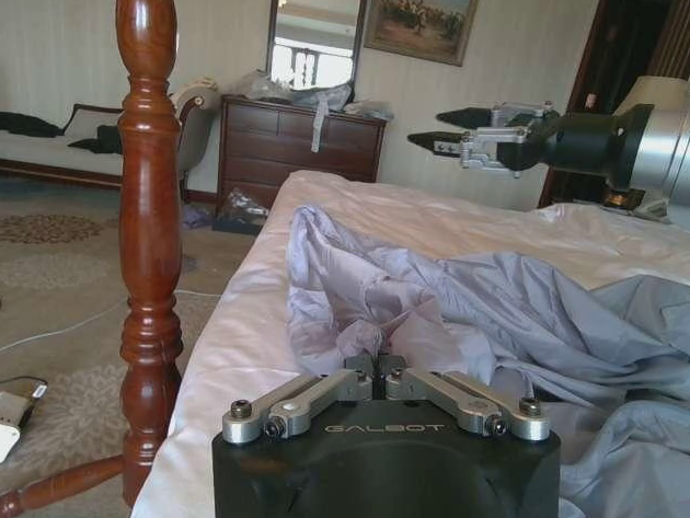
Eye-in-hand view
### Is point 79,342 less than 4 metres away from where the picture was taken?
yes

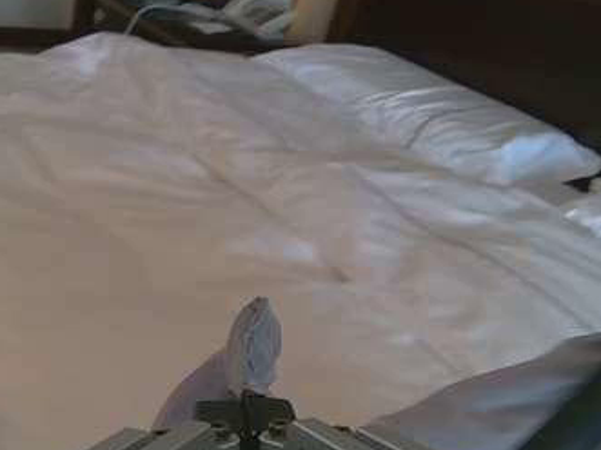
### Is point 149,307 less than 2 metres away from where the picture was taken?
yes

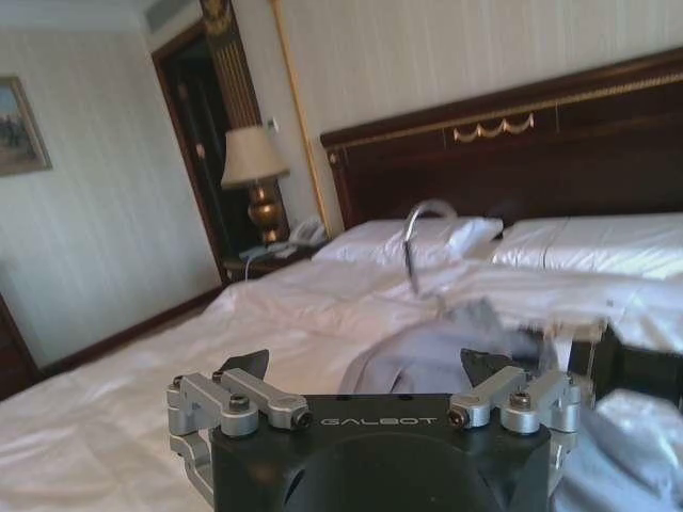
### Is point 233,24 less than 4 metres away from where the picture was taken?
yes

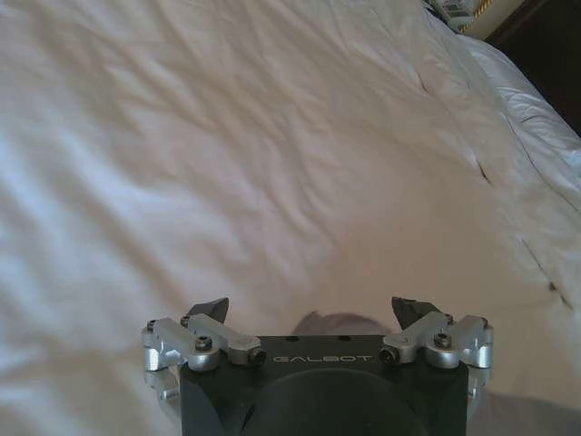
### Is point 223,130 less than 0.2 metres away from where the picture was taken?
no

